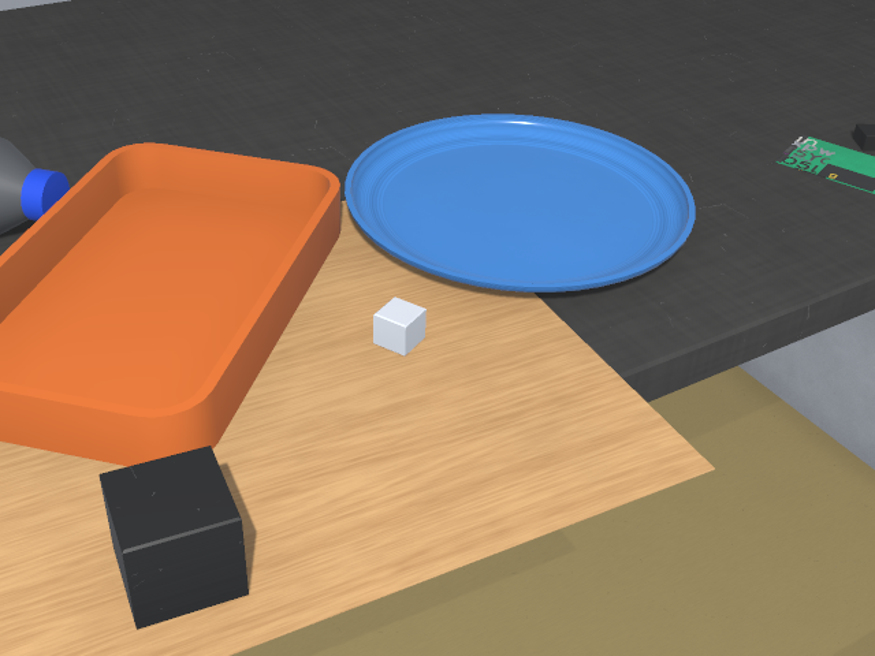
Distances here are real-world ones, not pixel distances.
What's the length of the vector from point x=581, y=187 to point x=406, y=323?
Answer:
211 millimeters
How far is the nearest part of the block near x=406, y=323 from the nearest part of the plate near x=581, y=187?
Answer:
38 millimeters
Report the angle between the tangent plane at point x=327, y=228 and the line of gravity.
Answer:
0°
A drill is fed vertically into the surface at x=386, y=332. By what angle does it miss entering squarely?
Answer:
90°
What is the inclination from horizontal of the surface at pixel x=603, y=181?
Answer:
0°
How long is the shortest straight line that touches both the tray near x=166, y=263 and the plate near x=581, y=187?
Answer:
5 millimeters
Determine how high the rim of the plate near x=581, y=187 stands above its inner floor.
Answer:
12 millimeters
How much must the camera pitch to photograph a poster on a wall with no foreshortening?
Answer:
36°
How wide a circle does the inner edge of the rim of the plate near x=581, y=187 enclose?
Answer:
212 millimeters
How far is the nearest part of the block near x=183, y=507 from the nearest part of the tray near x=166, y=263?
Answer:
38 millimeters
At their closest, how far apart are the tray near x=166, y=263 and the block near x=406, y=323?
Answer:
49 millimeters
